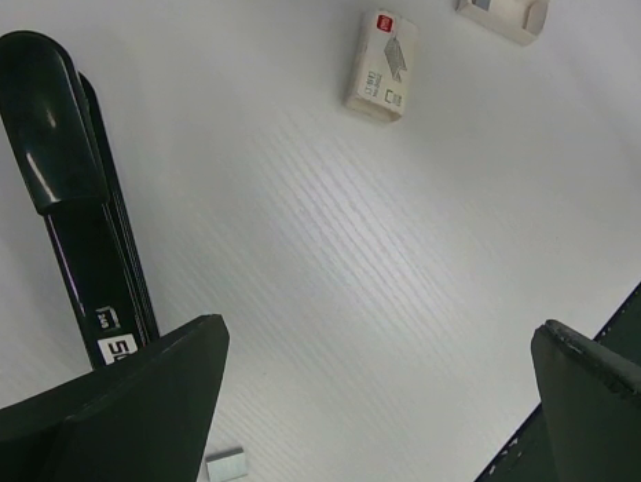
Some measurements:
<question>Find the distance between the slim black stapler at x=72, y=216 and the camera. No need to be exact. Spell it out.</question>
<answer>Twenty-one centimetres</answer>
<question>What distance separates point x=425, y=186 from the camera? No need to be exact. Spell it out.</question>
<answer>Thirty-two centimetres</answer>
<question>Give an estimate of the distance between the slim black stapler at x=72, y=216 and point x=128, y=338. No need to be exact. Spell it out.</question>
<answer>Five centimetres</answer>
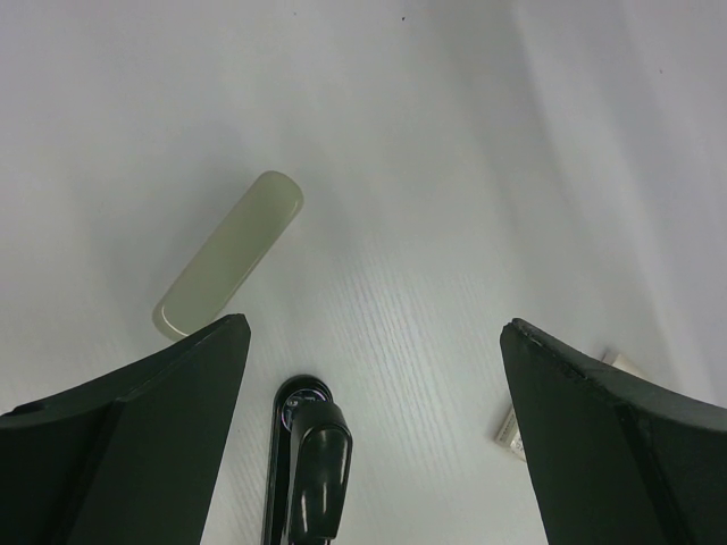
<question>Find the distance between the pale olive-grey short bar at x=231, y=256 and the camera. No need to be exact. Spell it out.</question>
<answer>Twenty-three centimetres</answer>
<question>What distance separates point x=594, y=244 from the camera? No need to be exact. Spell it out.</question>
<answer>Thirty-six centimetres</answer>
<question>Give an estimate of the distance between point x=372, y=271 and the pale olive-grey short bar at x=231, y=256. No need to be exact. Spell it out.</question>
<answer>Ten centimetres</answer>
